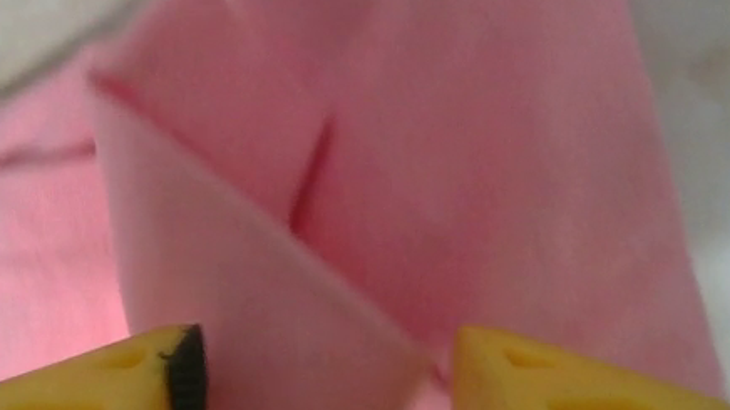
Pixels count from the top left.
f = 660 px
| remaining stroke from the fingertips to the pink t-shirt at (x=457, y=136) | 4 cm. |
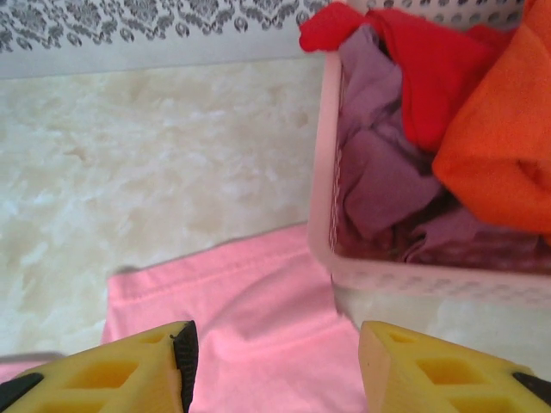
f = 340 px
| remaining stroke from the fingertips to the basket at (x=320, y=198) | 10 cm. |
